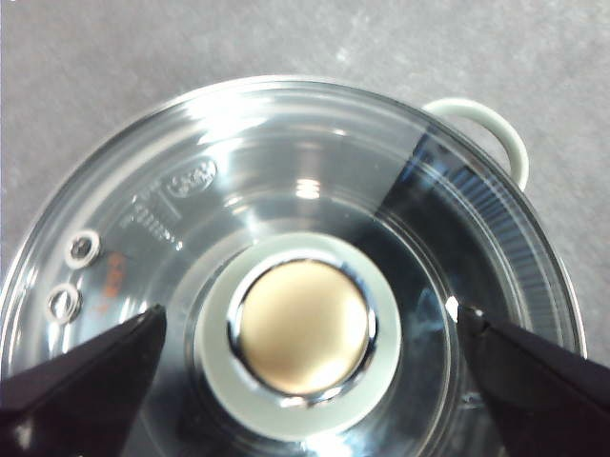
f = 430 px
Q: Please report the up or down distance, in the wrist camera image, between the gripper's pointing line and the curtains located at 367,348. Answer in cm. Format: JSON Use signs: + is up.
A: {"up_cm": null}
